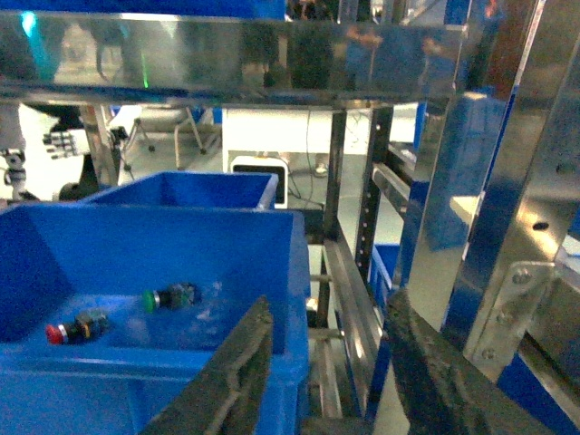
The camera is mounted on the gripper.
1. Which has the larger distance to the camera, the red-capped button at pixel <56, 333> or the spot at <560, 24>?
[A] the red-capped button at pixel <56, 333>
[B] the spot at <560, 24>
[A]
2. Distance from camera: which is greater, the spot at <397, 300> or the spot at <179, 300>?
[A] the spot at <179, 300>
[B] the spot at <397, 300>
[A]
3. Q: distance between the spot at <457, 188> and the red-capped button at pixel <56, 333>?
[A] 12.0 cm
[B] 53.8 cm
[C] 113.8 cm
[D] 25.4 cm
[B]
